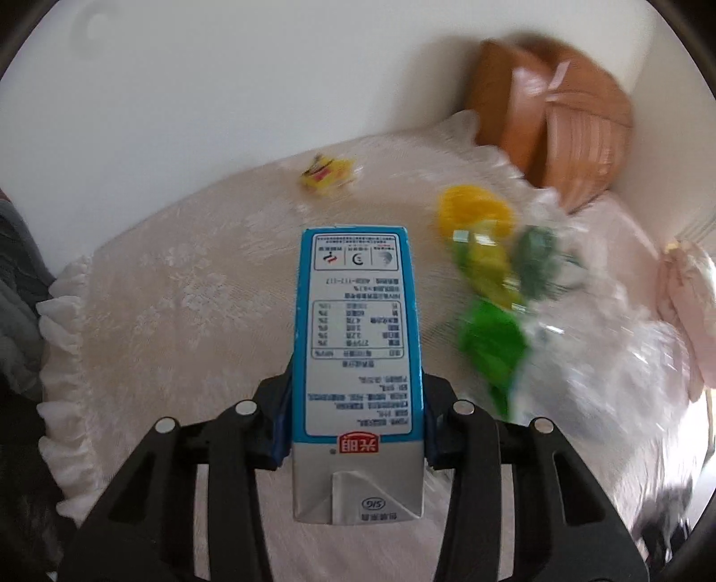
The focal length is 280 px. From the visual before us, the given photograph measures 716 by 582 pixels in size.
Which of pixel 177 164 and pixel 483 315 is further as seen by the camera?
pixel 177 164

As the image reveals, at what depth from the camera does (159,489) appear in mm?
41

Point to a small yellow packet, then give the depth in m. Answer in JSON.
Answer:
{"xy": [326, 175], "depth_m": 0.279}

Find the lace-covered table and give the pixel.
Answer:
(178, 305)

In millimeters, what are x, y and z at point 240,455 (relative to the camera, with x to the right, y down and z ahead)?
(-29, 42, 57)

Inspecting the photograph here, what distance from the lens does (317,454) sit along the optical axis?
0.07m

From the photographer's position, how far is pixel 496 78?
275 mm

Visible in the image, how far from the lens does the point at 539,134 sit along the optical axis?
36.6 centimetres

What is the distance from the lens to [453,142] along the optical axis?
0.38 m

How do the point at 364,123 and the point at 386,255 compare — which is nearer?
the point at 386,255

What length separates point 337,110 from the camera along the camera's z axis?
323 mm

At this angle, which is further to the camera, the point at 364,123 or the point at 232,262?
the point at 364,123

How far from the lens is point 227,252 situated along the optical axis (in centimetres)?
24.9

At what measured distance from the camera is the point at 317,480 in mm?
69

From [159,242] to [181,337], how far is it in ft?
0.42

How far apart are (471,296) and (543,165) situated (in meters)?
0.40

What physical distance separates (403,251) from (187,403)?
19.9 cm

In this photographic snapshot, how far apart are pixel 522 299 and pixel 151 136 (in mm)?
428

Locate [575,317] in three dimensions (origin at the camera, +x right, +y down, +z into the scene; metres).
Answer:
(0.249, 0.029, 0.234)
